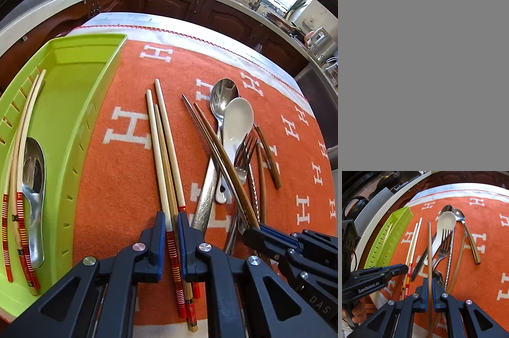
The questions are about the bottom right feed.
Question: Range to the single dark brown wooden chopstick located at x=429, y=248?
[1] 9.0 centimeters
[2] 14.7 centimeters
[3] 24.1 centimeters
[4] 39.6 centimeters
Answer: [2]

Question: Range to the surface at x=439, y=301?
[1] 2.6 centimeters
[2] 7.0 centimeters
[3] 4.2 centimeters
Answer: [2]

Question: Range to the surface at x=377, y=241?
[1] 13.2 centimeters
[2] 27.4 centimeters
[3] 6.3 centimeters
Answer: [2]

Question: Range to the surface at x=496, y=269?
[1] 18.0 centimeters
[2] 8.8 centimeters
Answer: [2]

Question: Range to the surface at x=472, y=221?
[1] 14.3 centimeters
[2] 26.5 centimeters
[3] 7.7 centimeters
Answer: [1]

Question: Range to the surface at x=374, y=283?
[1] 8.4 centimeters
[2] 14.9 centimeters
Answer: [1]

